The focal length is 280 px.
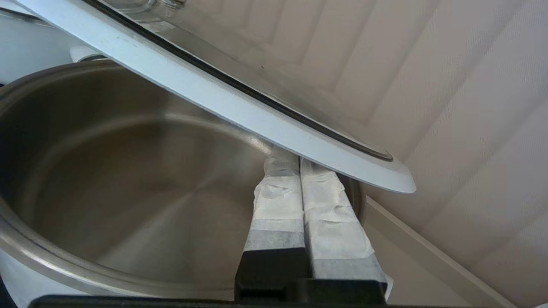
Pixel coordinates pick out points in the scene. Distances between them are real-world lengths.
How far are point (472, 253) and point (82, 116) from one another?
0.499 metres

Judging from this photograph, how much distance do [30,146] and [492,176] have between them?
0.488 m

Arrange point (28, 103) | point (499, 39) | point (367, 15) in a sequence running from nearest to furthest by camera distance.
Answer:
point (28, 103) → point (499, 39) → point (367, 15)

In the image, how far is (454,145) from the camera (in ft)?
1.145

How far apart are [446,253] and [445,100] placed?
0.207m

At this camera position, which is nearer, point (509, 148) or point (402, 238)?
point (509, 148)

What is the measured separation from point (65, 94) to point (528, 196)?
0.510m

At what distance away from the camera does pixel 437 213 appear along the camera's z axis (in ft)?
1.225

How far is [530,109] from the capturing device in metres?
0.297

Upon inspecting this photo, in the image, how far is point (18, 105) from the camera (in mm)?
223

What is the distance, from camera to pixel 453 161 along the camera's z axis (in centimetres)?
35.2

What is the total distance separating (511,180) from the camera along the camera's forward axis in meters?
0.317

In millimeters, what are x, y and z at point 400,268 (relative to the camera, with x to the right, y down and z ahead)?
(168, 152, 368)

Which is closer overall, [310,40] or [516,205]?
[516,205]

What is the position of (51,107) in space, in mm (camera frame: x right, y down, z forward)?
(-214, -46, 260)

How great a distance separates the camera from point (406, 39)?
1.199 ft

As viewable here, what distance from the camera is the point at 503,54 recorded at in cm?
30.5

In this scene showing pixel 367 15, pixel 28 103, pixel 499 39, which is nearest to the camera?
pixel 28 103

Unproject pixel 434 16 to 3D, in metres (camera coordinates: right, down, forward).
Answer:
(0.197, -0.173, 0.339)

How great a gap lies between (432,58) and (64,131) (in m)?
0.436

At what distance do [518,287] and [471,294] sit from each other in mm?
51

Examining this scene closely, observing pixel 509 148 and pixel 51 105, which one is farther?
pixel 509 148

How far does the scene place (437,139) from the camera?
0.361 m
